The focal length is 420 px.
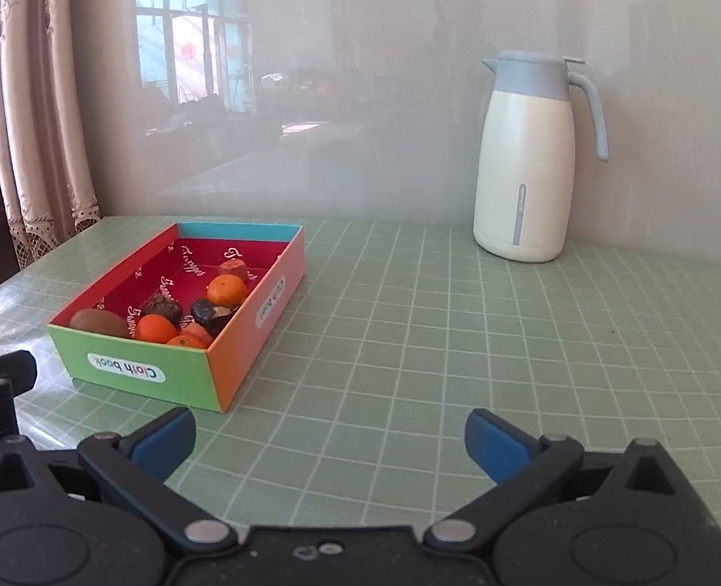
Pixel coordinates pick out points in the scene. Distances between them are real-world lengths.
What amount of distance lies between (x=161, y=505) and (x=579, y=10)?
654mm

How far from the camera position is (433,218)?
0.613 m

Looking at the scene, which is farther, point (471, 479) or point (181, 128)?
point (181, 128)

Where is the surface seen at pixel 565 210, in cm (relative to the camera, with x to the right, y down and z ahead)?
(25.2, -10.3, 46.2)

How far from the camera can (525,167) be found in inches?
17.16

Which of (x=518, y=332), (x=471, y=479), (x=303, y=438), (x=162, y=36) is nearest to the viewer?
(x=471, y=479)

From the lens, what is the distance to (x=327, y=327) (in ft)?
1.215

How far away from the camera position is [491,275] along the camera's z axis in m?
0.458

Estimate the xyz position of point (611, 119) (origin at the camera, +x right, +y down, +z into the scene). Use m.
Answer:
(0.360, -0.250, 0.479)

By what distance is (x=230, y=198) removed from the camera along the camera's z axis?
2.203 feet

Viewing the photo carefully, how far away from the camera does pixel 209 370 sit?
249 mm

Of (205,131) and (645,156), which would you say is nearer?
(645,156)

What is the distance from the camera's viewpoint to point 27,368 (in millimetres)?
129

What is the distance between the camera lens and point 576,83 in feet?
1.301

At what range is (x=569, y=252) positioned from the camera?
520mm

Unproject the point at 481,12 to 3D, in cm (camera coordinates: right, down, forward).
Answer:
(17.1, -38.2, 45.9)

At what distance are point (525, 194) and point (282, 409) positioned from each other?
1.159ft

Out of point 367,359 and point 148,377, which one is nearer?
point 148,377

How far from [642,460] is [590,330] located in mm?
327

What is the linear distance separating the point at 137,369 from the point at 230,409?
2.89 inches

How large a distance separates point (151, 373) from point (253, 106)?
48.0cm

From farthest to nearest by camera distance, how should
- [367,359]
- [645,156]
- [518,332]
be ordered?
[645,156] > [518,332] > [367,359]

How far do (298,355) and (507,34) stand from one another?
0.495 meters
